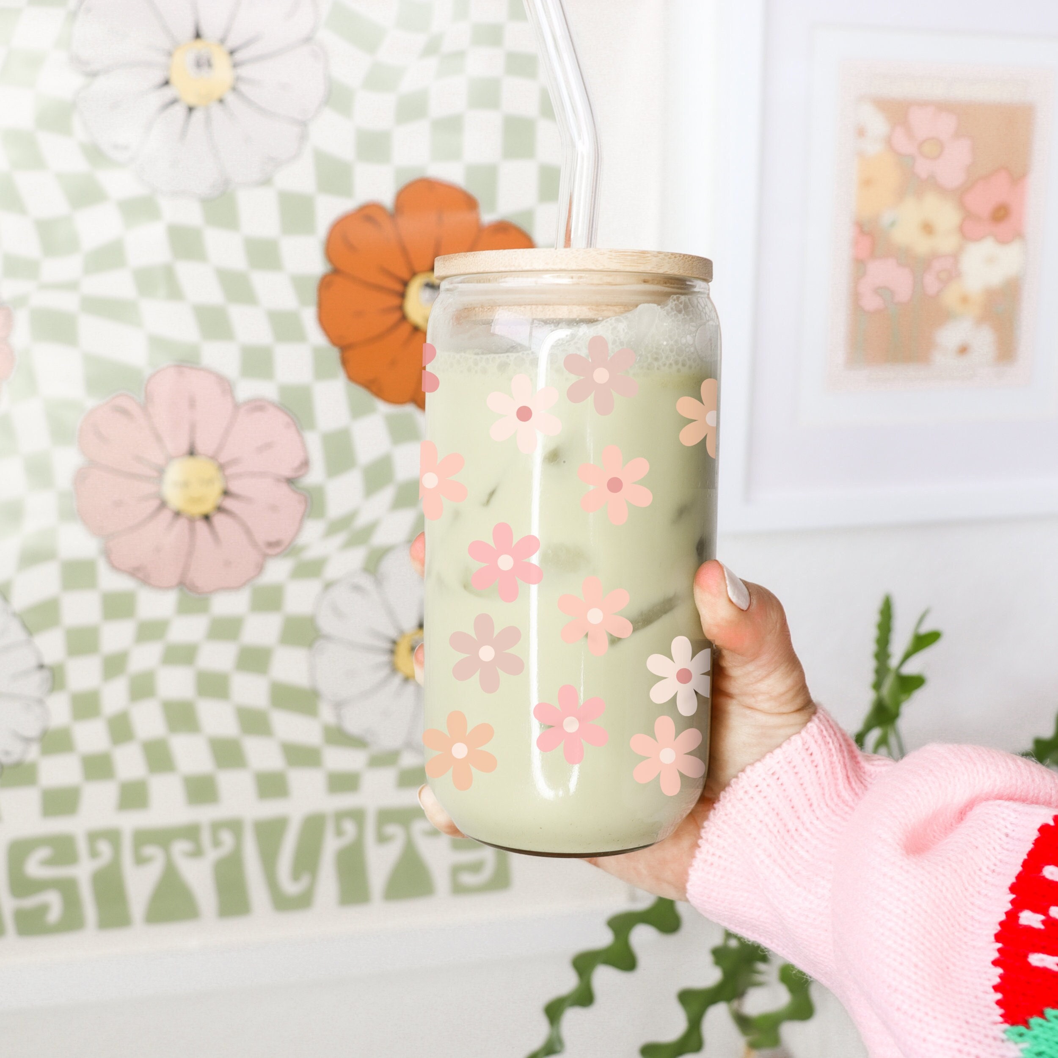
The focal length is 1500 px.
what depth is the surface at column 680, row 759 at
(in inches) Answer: 14.8 inches
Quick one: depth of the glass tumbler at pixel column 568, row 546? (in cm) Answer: 36.0 centimeters
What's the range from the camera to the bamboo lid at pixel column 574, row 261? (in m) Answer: 0.351 meters
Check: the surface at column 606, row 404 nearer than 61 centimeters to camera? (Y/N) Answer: Y
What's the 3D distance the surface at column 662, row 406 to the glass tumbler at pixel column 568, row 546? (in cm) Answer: 4.1 centimeters
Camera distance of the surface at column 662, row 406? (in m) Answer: 0.362 meters
